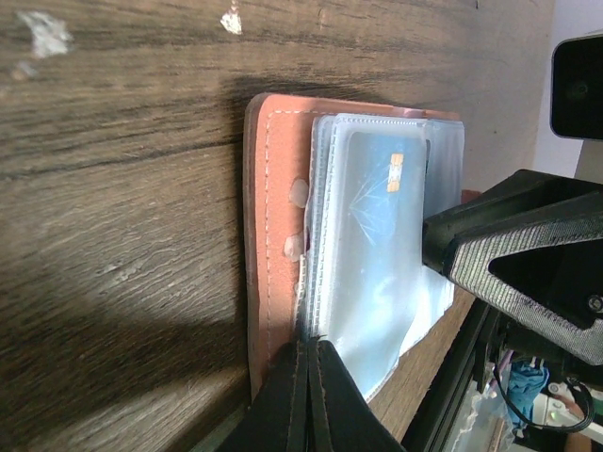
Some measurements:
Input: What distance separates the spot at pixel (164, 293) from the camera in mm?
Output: 65 millimetres
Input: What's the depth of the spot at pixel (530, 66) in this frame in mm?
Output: 413 millimetres
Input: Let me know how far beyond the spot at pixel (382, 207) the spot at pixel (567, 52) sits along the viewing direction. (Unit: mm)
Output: 49 millimetres
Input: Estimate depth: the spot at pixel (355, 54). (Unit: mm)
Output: 106 millimetres
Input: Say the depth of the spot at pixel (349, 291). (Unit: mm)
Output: 99 millimetres
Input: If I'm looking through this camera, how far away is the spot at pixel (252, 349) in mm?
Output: 83 millimetres
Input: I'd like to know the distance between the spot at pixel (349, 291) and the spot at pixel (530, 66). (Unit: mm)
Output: 445 millimetres
